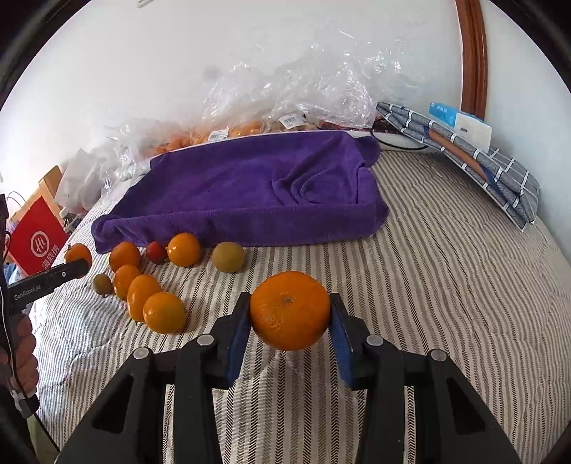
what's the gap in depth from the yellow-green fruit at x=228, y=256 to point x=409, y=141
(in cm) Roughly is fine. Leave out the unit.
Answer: 13
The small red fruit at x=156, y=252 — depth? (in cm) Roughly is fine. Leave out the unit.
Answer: 20
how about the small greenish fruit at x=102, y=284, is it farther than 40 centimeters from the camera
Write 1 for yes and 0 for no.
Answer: 0
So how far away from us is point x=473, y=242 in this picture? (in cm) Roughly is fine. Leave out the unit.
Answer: 17
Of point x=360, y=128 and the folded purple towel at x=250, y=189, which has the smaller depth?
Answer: folded purple towel at x=250, y=189
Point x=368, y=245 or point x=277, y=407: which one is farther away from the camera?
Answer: point x=368, y=245
